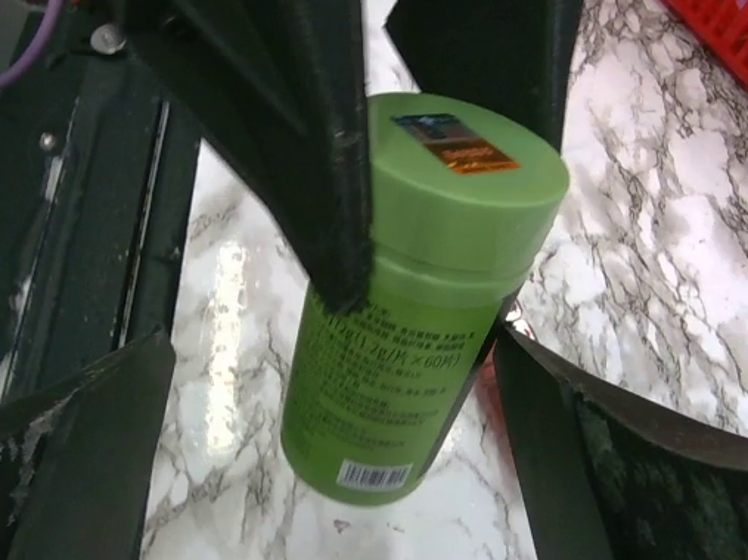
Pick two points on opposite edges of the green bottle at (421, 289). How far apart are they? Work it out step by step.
Real span ≈ 11.1 cm
Endpoints: (352, 503), (480, 108)
Apparent span = √((480 - 352)² + (503 - 108)²) = 415 px
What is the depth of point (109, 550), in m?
0.11
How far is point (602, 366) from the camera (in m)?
0.35
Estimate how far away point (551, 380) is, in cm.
10.7
